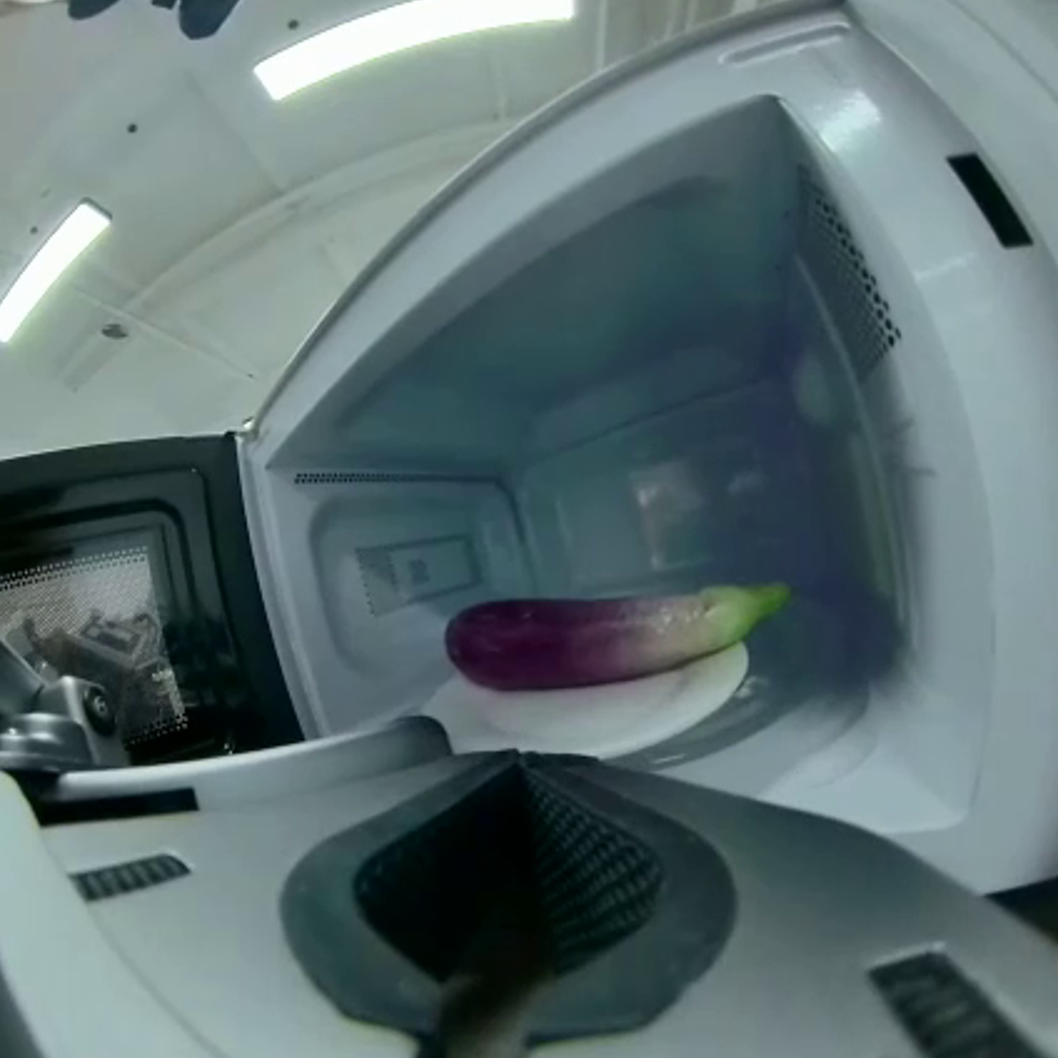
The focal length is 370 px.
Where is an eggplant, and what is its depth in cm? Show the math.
Location: (512, 645)
Opposite edges: (448, 649), (749, 631)
Size in the image = √((749 − 448)² + (649 − 631)²) = 302 px
Real size ≈ 13.7 cm
Depth = focal length × real size ÷ size in the image = 370 × 13.7 ÷ 302 = 16.8 cm
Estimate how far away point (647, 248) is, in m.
0.10
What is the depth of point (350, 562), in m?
0.26
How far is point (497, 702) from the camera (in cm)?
16.5
